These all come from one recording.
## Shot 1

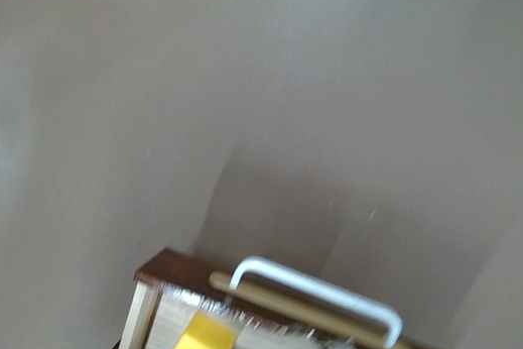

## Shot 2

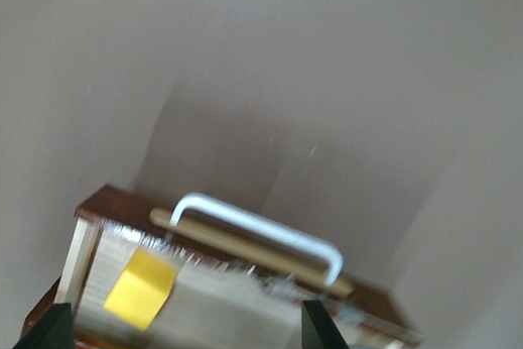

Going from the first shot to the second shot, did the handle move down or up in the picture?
up

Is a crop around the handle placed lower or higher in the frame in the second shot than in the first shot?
higher

